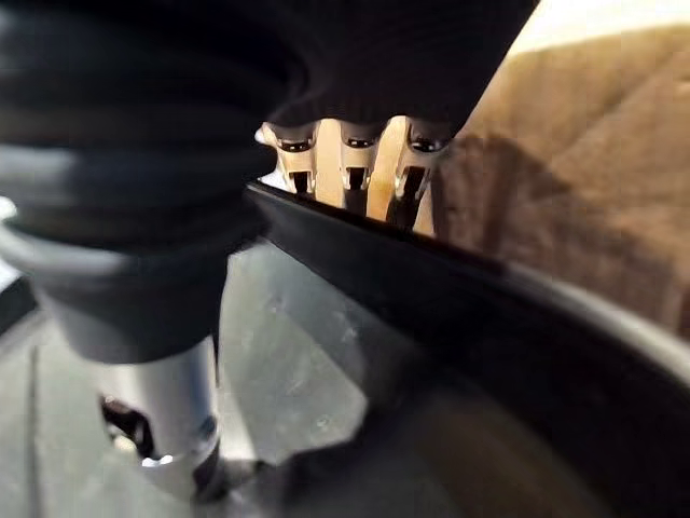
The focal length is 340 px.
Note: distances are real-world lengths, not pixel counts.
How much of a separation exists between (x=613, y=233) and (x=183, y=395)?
15.5 centimetres

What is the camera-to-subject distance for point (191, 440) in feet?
0.253

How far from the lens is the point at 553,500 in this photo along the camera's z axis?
3.50 inches

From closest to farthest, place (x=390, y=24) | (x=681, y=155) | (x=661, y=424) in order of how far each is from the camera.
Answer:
(x=390, y=24)
(x=661, y=424)
(x=681, y=155)

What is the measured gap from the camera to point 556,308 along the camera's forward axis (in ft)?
0.302

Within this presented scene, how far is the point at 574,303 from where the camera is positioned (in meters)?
0.090

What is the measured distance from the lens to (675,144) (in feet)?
0.381

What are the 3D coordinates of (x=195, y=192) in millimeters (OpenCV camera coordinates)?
(-21, -13, 54)

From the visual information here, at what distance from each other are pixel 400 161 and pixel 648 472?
0.110m

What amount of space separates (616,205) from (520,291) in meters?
0.068

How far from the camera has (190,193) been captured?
0.054 m

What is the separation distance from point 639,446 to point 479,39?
102 mm

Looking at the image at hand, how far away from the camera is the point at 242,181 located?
61 millimetres

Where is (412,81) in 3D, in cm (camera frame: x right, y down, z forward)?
(1.8, -4.2, 7.4)

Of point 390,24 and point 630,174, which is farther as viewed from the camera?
point 630,174

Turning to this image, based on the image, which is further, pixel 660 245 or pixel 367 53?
pixel 660 245

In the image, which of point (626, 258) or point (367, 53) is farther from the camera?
point (626, 258)

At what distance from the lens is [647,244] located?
4.82 inches

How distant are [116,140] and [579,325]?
0.110m

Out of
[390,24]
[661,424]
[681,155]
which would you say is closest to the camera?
[390,24]

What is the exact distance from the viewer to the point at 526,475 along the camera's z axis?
9.4 centimetres

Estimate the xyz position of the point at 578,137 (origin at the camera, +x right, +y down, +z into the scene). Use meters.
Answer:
(0.098, -0.054, 0.133)
